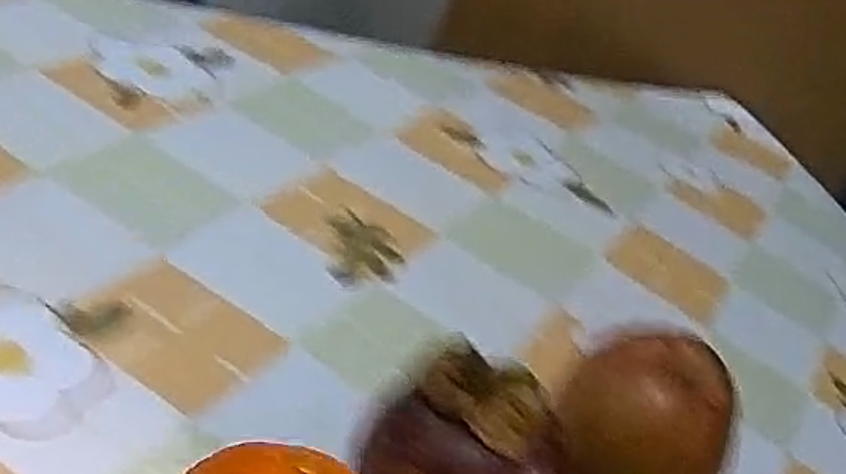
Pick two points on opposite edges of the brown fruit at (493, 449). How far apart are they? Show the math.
Physical size ~ 4.9 cm
Endpoints: (377, 417), (563, 469)
Apparent size = sqrt((563 - 377)**2 + (469 - 417)**2) = 193 px
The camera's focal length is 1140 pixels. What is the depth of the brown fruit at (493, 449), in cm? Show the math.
Distance from the camera = focal length * physical size / apparent size = 1140 * 4.9 / 193 = 28.9 cm
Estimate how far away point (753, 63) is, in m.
0.71
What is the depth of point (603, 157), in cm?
56.8
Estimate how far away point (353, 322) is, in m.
0.38
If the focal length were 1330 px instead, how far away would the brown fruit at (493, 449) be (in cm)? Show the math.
Distance from the camera = focal length * physical size / apparent size = 1330 * 4.9 / 193 = 33.8 cm
